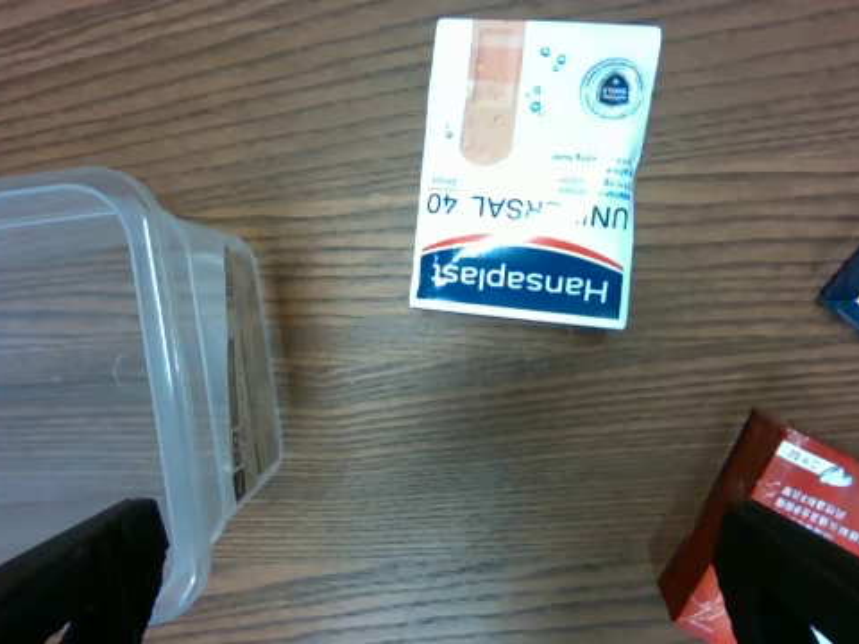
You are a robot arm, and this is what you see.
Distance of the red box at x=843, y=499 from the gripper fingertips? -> Looks like 19.1 centimeters.
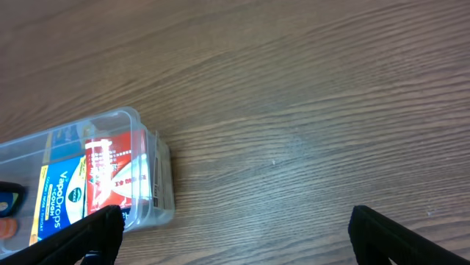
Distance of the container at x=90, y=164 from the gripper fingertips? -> Looks like 24.6 centimeters.
